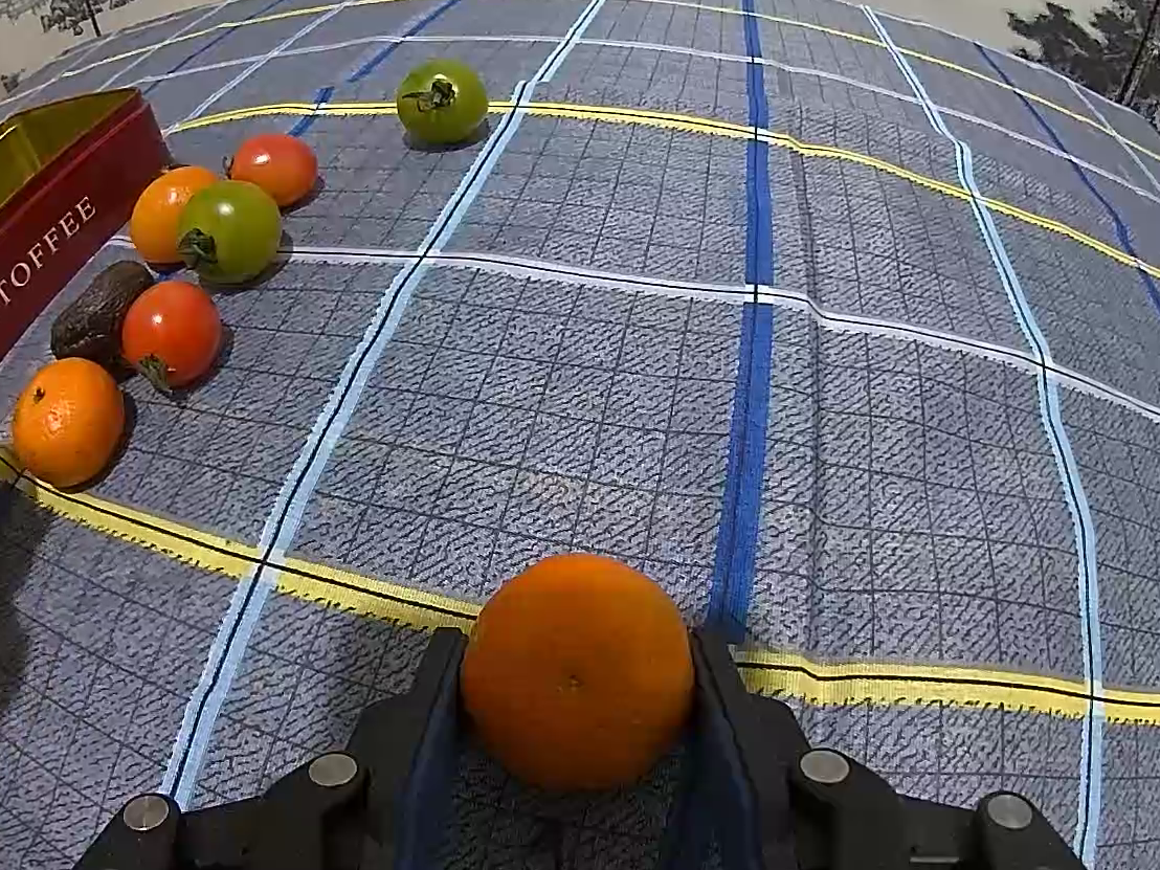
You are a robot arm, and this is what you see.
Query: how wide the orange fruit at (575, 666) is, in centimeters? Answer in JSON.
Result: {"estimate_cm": 3.7}
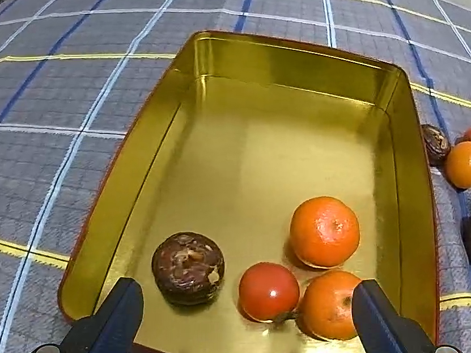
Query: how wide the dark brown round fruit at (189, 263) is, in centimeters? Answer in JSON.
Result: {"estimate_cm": 3.8}
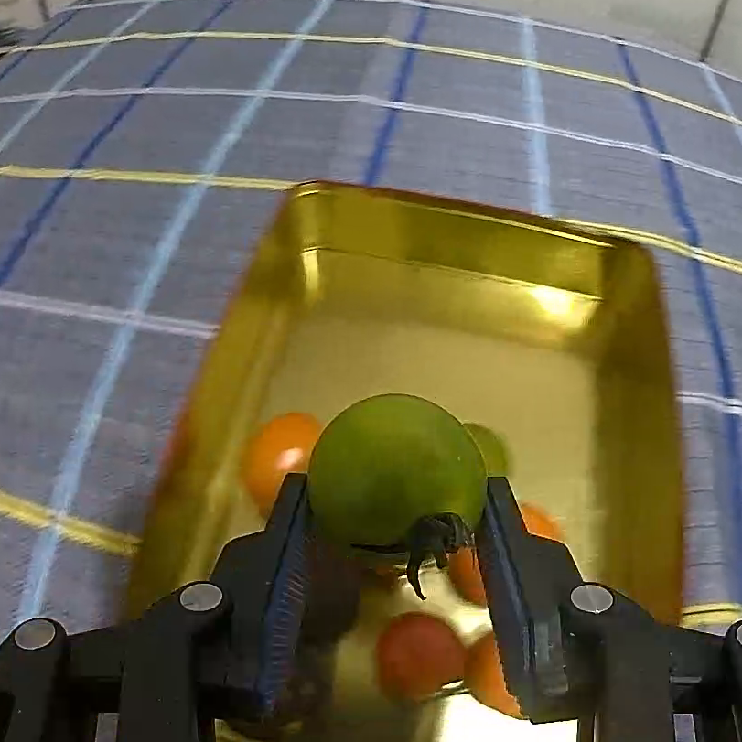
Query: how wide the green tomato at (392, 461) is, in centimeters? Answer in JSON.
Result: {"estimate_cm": 3.3}
